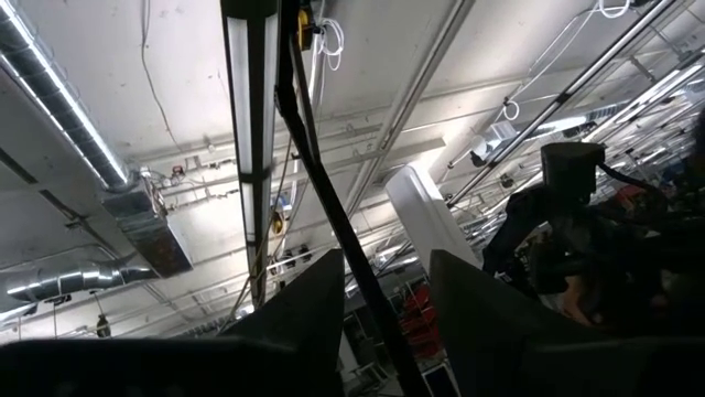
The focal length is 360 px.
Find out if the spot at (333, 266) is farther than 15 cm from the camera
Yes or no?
No
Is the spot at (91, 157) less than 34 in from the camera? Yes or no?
No
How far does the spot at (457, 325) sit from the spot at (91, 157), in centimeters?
That's roughly 251.3 cm.
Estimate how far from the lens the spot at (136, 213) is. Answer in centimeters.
The depth is 255.1 cm.
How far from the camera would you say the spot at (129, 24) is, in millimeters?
It's roughly 1691 mm from the lens.
